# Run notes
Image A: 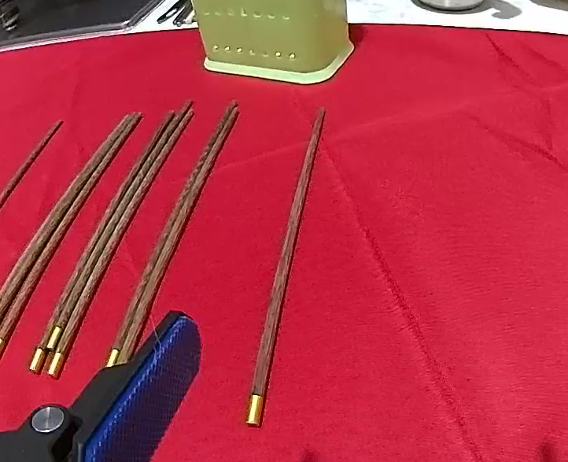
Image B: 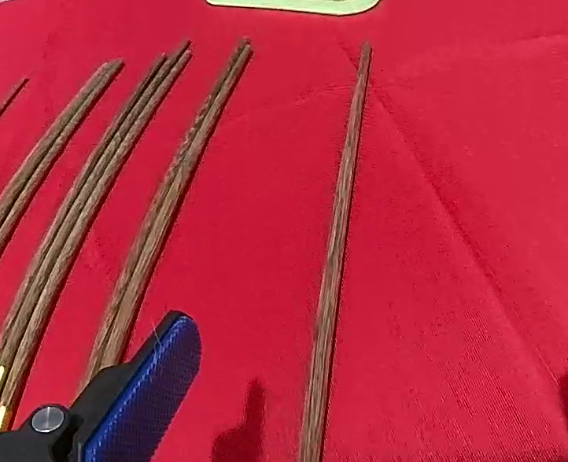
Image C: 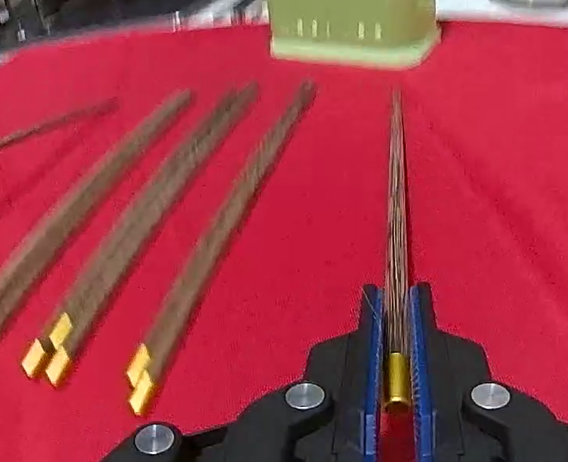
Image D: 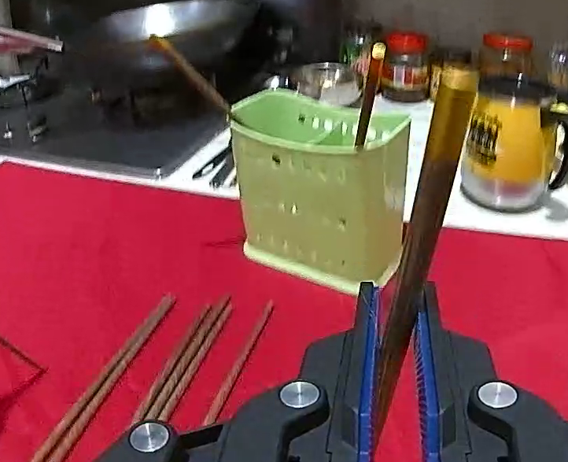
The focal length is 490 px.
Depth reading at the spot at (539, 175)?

45 centimetres.

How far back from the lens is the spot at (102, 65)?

64 centimetres.

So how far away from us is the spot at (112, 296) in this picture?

42 centimetres.

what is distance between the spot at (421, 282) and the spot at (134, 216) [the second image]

14 centimetres.

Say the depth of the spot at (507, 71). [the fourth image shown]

68 centimetres.

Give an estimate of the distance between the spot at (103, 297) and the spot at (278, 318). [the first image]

12 centimetres.

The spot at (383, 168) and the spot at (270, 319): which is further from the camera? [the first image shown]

The spot at (383, 168).

